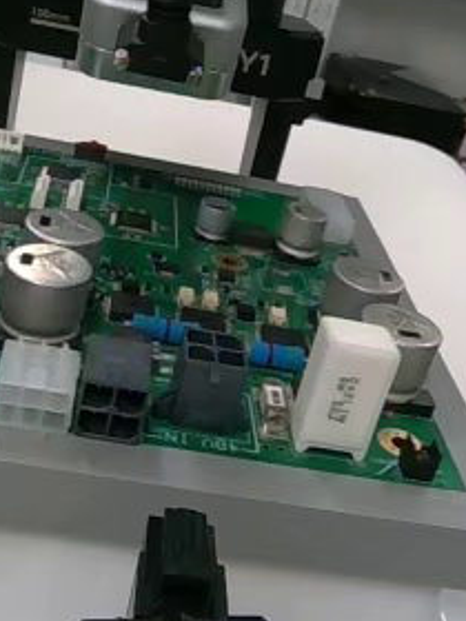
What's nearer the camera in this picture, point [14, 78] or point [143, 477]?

point [143, 477]

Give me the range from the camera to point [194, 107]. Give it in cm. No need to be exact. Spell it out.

eighty-six centimetres

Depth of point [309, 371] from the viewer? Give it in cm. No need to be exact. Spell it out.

seventeen centimetres

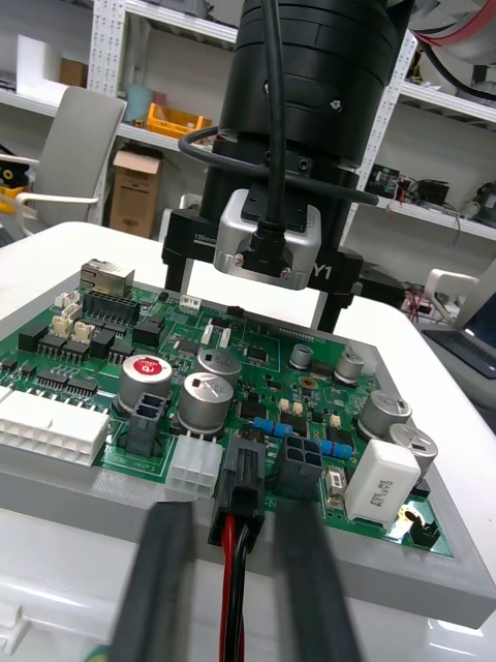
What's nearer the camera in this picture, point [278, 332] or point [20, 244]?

point [278, 332]

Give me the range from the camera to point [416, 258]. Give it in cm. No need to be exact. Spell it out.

two hundred eighty-eight centimetres

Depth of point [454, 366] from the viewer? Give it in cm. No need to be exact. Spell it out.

one hundred thirty-three centimetres

